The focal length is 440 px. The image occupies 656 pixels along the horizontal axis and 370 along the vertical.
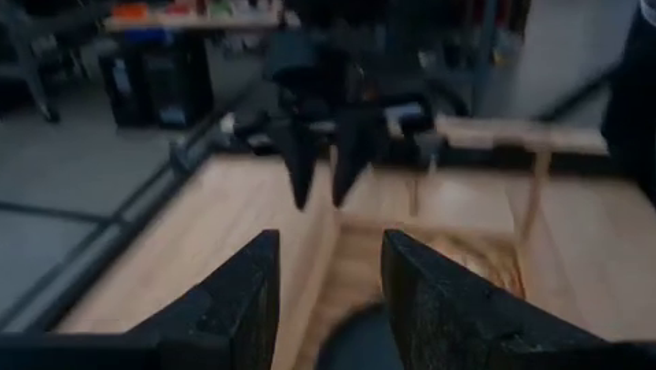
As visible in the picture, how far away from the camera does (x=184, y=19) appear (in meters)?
2.873

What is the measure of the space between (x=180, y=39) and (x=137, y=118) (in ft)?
2.160

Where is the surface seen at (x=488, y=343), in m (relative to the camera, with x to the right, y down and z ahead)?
(0.022, 0.022, 0.062)

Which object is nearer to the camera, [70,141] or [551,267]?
[551,267]

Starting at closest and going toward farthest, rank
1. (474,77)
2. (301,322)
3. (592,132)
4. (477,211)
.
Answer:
(301,322)
(477,211)
(592,132)
(474,77)

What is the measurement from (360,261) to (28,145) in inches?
130.01

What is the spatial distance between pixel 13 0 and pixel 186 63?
1.440 meters

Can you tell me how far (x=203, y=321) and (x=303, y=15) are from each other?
361 mm

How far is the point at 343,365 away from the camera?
39.1 centimetres

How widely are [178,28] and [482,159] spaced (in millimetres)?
2602

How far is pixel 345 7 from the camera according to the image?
0.382m

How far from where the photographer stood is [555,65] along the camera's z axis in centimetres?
373.2

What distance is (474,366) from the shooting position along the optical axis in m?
0.066

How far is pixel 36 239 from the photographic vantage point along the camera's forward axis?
6.841 ft

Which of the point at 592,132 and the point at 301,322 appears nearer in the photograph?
the point at 301,322

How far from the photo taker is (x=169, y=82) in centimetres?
303.5

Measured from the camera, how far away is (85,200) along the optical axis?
7.851 feet

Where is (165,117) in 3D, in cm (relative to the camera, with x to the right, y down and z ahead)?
(-121.0, -50.2, 319.7)

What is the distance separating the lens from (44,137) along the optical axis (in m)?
3.149

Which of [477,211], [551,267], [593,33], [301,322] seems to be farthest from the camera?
[593,33]

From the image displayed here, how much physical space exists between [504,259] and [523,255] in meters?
0.023

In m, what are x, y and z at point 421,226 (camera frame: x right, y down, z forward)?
(0.123, 0.055, 0.602)
